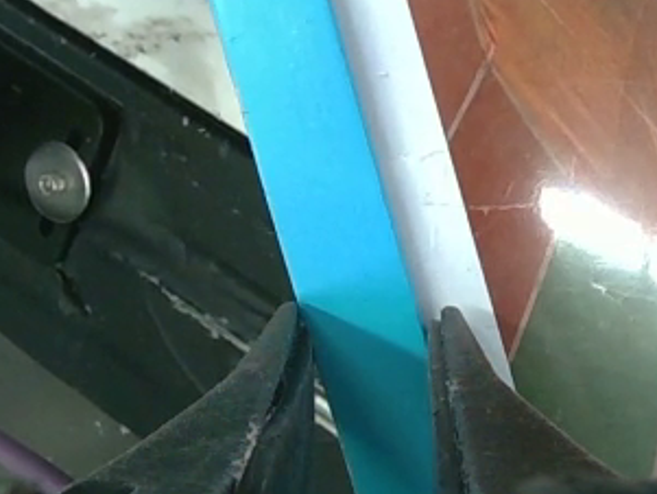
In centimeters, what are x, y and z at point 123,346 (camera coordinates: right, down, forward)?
(-7.7, 3.7, 33.6)

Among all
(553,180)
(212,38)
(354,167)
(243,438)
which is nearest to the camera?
(243,438)

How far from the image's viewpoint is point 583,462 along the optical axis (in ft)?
0.264

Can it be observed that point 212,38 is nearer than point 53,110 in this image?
Yes

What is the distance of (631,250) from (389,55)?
0.126m

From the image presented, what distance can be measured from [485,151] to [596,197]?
35 mm

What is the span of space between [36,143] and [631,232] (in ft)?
0.711

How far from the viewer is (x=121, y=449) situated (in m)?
0.349

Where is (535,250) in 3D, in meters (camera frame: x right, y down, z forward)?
(0.061, 0.001, 0.248)

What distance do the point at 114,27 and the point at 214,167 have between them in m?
0.062

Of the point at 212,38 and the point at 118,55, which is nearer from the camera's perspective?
the point at 212,38

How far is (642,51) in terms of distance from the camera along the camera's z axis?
22.4 centimetres

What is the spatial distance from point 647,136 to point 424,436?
0.429 ft

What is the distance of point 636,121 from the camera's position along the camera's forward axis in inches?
9.01

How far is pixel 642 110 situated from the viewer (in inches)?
8.96

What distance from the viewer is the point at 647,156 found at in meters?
0.229

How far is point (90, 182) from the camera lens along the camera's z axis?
1.050 feet

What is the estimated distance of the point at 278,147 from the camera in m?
0.137

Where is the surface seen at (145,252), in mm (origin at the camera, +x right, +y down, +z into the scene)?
(-66, 2, 323)

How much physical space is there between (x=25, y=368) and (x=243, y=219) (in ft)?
0.415

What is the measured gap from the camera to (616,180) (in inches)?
9.23

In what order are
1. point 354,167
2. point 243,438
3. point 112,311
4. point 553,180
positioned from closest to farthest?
1. point 243,438
2. point 354,167
3. point 553,180
4. point 112,311

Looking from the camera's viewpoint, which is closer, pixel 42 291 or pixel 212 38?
pixel 212 38
